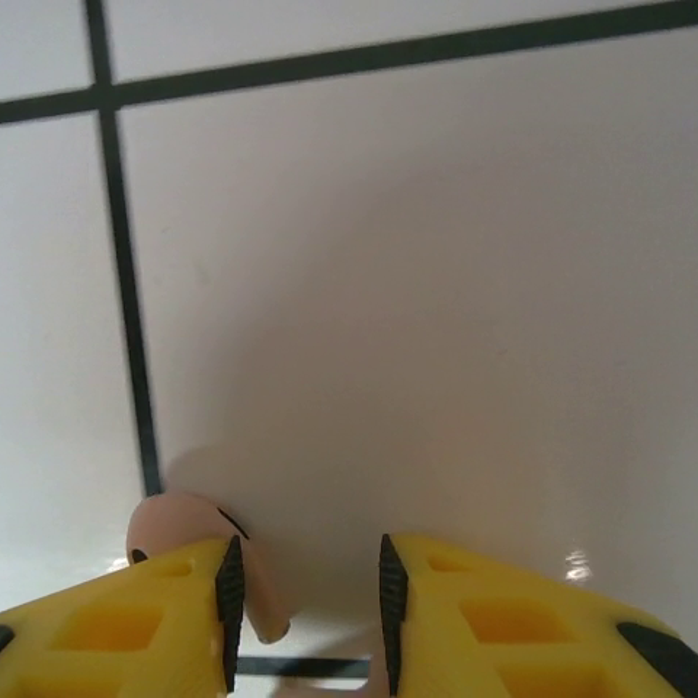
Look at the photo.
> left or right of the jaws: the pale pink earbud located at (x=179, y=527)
Looks like left.
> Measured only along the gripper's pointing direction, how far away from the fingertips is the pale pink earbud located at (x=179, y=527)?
It's 0.6 cm.
